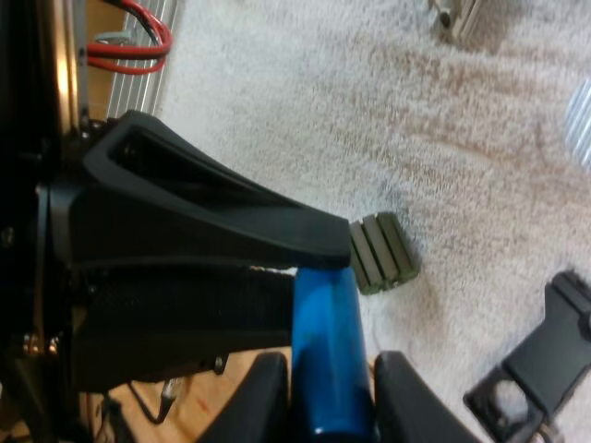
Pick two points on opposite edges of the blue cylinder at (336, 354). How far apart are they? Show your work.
Actual size ≈ 1.6 cm
Opposite edges: (293, 354), (365, 354)
Apparent size = 365 - 293 = 72 px
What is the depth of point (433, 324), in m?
0.35
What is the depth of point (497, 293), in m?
0.32
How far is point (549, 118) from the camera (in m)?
0.30
